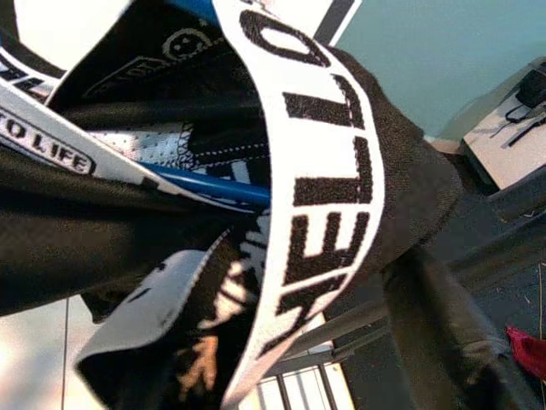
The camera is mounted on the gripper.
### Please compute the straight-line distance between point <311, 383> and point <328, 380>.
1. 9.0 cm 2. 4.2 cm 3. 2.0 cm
2.

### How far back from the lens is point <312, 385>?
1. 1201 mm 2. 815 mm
2.

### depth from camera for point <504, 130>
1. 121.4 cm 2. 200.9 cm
1.

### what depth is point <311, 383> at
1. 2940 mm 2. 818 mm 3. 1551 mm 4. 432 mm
2.

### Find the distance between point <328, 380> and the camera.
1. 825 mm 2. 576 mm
1.

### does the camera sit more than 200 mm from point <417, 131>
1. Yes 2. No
2.

